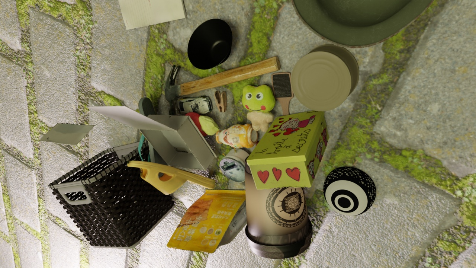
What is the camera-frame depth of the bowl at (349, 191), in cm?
79.9
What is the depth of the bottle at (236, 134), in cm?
88.9
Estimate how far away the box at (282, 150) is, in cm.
72.7
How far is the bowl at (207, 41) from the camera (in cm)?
81.3
